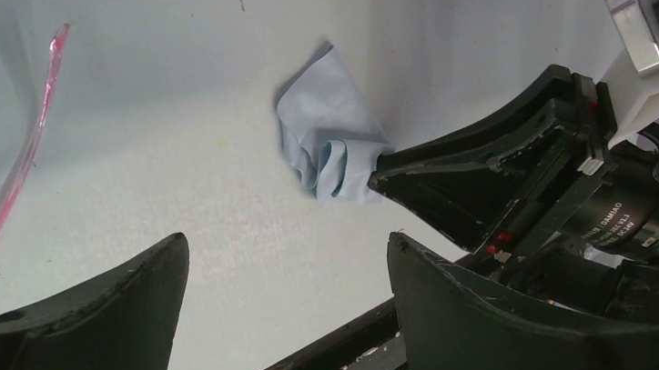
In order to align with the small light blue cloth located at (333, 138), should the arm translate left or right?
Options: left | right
right
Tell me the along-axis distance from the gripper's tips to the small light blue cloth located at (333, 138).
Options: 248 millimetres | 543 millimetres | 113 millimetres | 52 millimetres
113 millimetres
